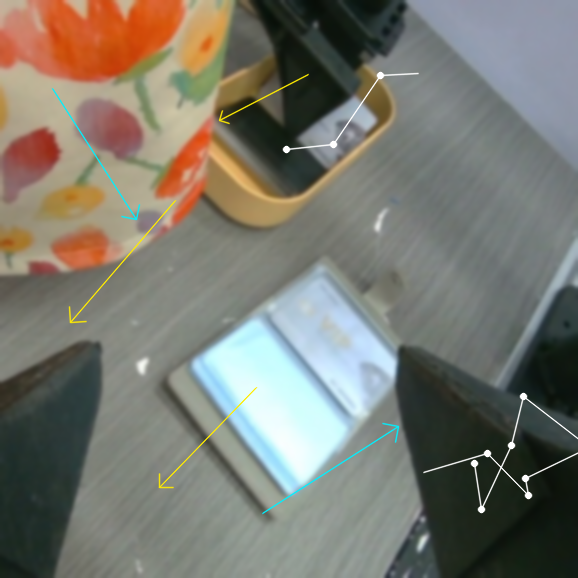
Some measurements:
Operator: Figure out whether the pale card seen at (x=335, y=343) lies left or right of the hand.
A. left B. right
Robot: B
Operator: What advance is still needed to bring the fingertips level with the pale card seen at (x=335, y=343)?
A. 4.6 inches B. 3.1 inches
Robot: A
